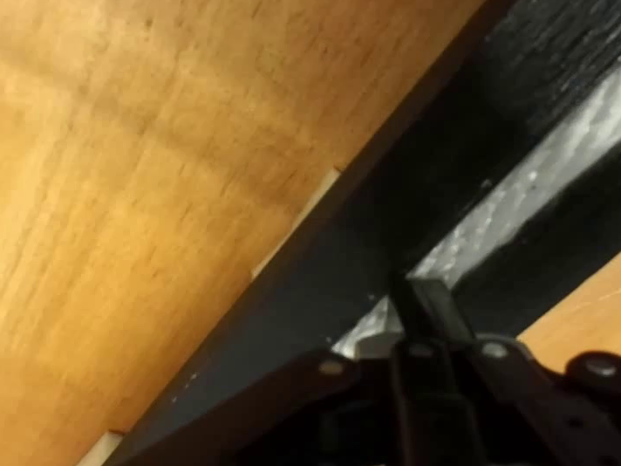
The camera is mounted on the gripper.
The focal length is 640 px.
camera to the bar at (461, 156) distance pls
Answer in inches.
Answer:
around 5.8 inches
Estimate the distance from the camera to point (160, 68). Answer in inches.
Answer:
around 7.7 inches
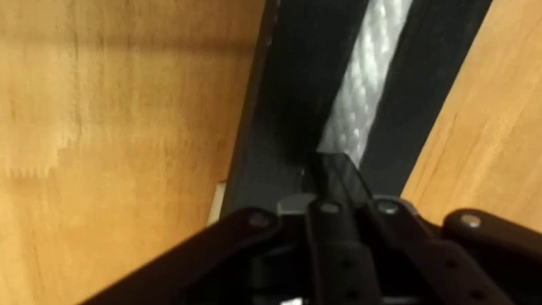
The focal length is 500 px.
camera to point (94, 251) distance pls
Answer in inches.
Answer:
around 10.2 inches
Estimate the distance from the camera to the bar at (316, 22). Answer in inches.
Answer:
around 5.7 inches
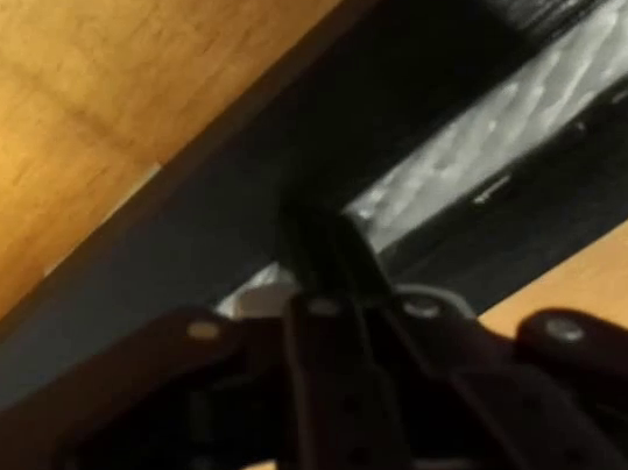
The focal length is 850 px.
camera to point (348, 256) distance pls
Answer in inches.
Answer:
around 6.0 inches
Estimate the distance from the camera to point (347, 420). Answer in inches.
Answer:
around 3.8 inches
